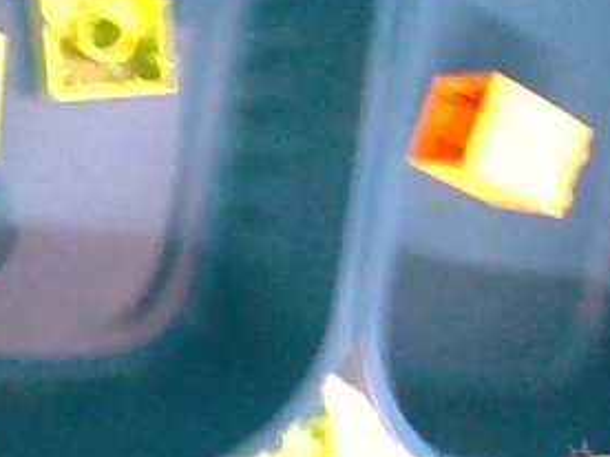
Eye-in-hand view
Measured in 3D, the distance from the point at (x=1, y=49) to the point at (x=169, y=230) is 7 cm.
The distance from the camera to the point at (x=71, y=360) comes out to 24 cm.
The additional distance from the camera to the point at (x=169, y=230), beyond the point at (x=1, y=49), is 5 cm.
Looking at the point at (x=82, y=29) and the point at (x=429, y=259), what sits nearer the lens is the point at (x=82, y=29).
